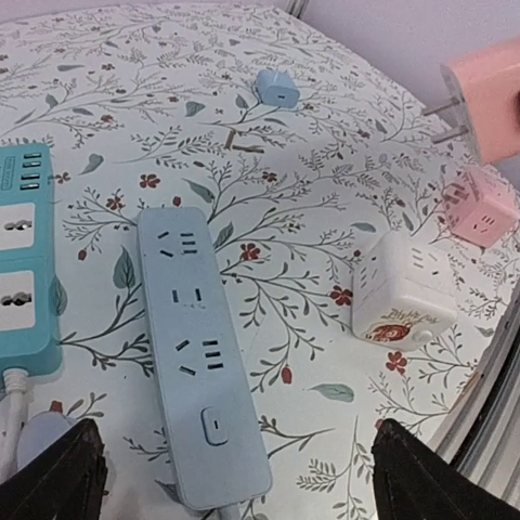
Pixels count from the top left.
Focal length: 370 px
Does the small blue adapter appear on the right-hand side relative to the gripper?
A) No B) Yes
B
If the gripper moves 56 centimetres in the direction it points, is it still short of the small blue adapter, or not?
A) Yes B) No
B
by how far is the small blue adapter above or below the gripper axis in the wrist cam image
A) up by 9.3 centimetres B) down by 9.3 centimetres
A
